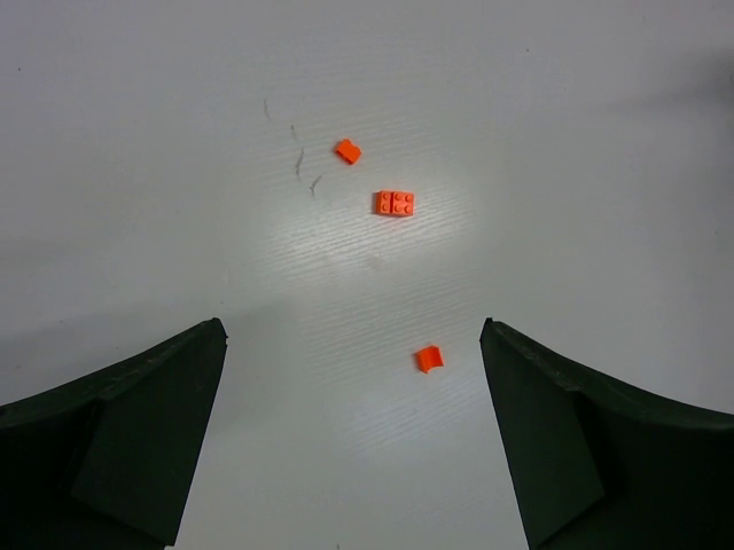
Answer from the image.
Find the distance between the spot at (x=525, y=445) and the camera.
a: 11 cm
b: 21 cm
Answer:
a
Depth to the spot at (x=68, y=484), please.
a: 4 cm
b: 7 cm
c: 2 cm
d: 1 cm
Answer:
b
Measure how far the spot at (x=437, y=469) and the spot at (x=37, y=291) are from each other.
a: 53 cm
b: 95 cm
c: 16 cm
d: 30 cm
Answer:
d
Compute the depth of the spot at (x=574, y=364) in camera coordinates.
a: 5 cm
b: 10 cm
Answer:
b
